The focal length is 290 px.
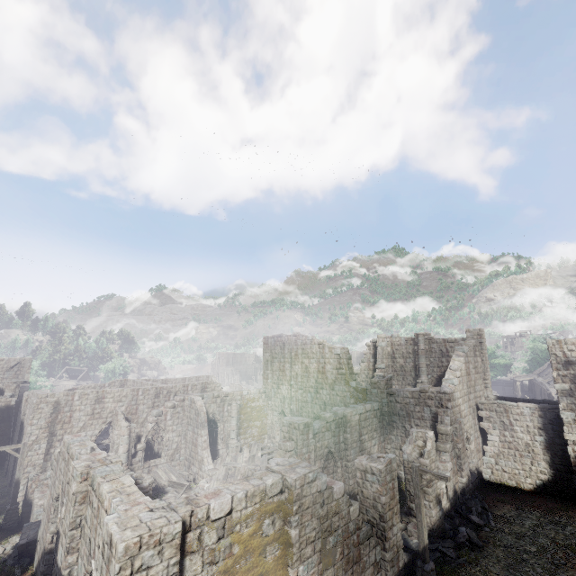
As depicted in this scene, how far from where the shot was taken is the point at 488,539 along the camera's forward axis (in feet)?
49.2

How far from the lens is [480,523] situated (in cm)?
1608

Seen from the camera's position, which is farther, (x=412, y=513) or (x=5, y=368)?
(x=5, y=368)

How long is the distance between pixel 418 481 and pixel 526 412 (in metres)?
14.8

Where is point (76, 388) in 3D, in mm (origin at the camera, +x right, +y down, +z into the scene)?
(-23251, 11008, 31594)

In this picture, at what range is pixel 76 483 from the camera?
9211 mm

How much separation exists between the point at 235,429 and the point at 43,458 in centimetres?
1497

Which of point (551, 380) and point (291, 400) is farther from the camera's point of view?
point (551, 380)

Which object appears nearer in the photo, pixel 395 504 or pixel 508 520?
pixel 395 504

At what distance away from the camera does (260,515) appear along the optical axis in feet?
26.8

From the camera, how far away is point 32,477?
18.5 m

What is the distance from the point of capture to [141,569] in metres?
5.90

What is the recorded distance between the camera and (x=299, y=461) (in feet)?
33.4

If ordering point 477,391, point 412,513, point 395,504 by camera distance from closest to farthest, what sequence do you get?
point 395,504 → point 412,513 → point 477,391

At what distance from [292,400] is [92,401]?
711 inches

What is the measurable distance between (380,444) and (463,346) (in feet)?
36.0

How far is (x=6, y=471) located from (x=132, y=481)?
30.3 m

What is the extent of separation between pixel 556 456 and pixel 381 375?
1217cm

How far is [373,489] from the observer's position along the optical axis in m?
12.3

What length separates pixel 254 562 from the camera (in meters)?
7.81

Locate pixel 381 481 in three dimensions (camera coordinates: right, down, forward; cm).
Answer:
(393, 815, 1216)

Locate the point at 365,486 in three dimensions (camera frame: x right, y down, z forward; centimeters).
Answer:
(341, 868, 1260)

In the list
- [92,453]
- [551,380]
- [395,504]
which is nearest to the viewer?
[92,453]
